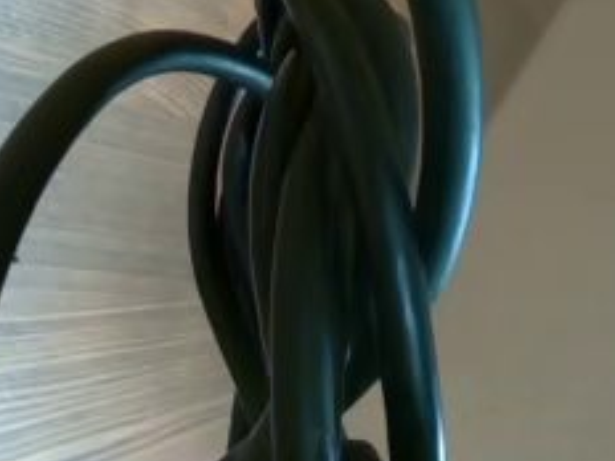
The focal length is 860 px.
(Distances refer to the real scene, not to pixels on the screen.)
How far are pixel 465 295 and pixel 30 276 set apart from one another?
561 mm

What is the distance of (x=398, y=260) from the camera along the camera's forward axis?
0.094 meters

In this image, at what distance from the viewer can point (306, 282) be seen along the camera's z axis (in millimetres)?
91

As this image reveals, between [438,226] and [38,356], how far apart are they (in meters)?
0.383

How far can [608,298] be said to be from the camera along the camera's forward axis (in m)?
0.825

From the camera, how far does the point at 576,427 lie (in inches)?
32.96

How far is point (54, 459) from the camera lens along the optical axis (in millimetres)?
536

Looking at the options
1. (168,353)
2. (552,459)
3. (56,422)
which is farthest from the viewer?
(552,459)

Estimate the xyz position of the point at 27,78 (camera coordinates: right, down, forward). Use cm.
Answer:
(-10.6, -5.8, 32.2)

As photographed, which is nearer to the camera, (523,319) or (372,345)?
(372,345)

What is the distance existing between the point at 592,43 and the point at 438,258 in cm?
79.5

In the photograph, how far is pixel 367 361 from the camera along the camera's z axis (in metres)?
0.101

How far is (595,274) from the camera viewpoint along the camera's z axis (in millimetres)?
829

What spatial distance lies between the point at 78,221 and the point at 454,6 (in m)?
0.333

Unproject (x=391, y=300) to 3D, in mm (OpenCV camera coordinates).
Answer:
(9, 7, 94)

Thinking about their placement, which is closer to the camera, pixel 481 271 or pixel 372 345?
pixel 372 345

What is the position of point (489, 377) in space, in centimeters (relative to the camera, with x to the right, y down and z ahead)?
(18.2, 14.7, 87.1)

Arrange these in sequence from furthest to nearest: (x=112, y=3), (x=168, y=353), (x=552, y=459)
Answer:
(x=552, y=459) → (x=168, y=353) → (x=112, y=3)

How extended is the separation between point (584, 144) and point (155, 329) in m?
0.491

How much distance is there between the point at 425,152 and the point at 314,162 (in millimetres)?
14

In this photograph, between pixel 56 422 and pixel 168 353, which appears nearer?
pixel 56 422

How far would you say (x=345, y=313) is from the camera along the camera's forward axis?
0.315ft

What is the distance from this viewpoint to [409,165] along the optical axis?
9.8cm
